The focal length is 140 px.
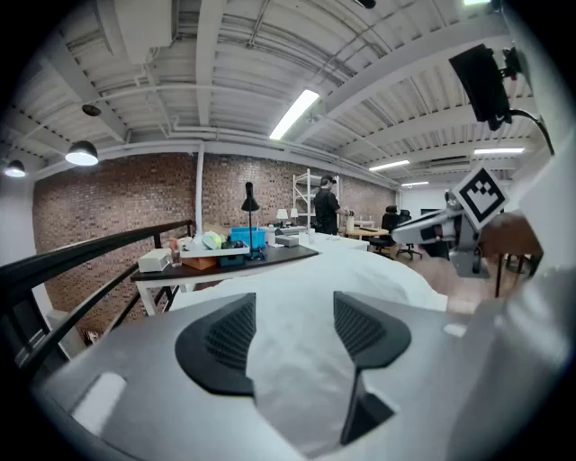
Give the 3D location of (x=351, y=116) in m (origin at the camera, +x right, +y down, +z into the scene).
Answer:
(1.181, -2.207, 2.144)

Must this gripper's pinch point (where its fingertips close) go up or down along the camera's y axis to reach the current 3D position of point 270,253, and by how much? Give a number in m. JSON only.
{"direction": "down", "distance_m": 0.142}

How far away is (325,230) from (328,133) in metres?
2.463

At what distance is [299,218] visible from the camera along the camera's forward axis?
134.82 inches

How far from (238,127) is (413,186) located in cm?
667.3

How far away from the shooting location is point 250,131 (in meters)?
2.671

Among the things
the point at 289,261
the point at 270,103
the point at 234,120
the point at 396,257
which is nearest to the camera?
the point at 289,261

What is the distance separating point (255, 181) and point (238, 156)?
681mm

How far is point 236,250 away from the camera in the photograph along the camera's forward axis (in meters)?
0.730

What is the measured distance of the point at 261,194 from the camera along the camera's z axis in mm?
2989

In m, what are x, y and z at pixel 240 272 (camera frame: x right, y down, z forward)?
(-0.295, 0.260, 0.736)

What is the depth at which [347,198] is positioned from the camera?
4329 mm

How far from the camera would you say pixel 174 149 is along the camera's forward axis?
199.2cm

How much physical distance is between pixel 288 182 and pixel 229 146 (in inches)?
62.97

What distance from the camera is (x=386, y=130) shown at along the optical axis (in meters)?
2.278

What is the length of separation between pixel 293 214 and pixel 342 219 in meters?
2.186

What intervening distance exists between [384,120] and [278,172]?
2.646 metres

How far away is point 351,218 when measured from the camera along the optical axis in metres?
2.189

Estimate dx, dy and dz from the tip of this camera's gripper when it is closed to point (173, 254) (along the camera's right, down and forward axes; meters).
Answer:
(-0.768, 0.120, 0.593)

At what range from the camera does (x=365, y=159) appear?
4168 millimetres

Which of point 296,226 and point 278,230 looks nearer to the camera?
point 278,230

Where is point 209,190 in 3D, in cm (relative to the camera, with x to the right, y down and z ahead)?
(-167.0, -74.7, 246.1)

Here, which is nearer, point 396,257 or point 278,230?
point 278,230

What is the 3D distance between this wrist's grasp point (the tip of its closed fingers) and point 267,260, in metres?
0.772

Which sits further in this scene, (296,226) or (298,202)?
(298,202)

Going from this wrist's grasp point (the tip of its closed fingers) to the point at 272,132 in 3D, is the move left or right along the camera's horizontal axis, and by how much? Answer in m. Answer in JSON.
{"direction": "left", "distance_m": 0.326}

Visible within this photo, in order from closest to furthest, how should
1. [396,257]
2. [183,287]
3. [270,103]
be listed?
[183,287] < [270,103] < [396,257]
